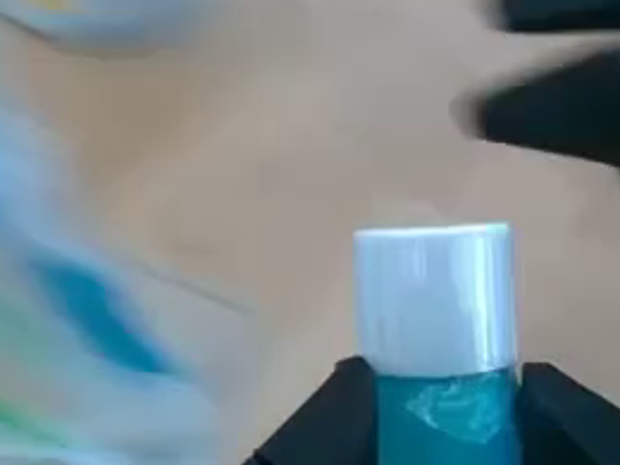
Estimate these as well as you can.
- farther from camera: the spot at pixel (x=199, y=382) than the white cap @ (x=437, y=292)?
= yes
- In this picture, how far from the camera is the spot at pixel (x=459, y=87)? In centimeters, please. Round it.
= 39
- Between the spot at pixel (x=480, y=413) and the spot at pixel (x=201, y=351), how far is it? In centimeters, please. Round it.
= 19
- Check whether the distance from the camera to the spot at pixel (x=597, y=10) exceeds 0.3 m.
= no
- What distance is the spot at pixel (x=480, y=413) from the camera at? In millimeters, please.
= 98
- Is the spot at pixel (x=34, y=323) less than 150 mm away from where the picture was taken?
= no
